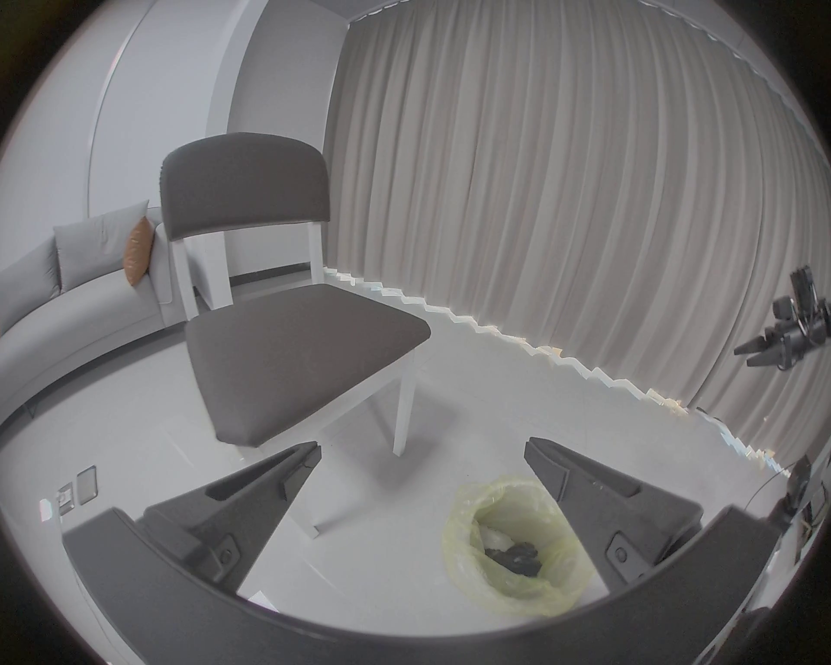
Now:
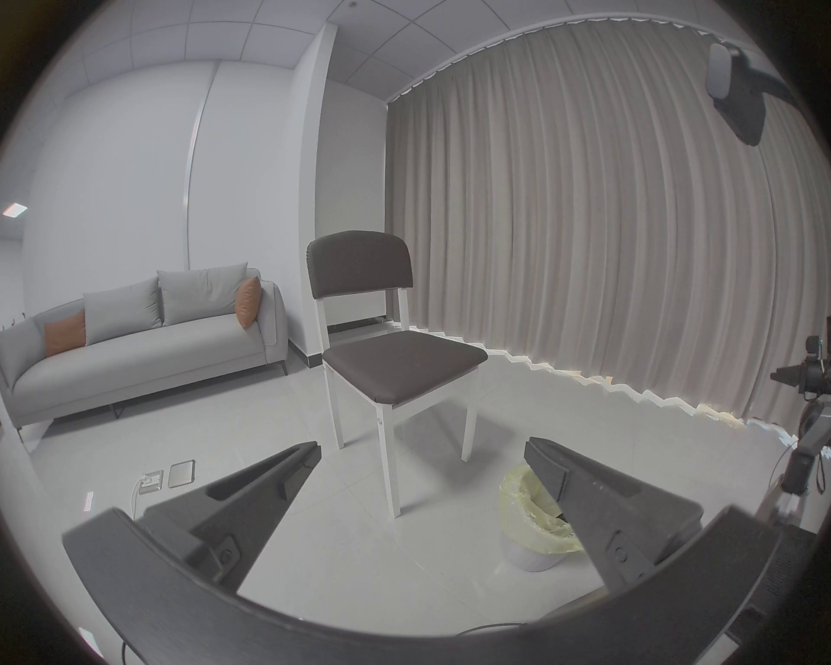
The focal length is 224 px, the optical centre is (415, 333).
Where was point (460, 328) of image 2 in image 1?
[399, 280]
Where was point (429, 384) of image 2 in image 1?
[324, 393]
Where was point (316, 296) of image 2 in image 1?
[172, 235]
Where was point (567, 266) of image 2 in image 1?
[529, 223]
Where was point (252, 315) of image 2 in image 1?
[142, 268]
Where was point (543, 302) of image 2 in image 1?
[496, 260]
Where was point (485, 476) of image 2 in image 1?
[422, 475]
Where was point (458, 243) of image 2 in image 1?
[405, 181]
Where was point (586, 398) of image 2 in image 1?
[534, 370]
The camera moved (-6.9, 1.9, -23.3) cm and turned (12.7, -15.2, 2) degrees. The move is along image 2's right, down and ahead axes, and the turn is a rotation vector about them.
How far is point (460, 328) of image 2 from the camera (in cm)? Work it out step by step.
In image 1: (399, 280)
Lens distortion: small
Corrected for the turn = (399, 280) rotated by (-12.7, 15.2, -2) degrees = (458, 330)
Shift in x = 458 - 460 = -2 px, too small to triangulate
Depth: about 205.5 cm
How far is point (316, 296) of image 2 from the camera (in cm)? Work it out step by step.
In image 1: (172, 235)
Lens distortion: too large to triangulate
Depth: about 63.7 cm
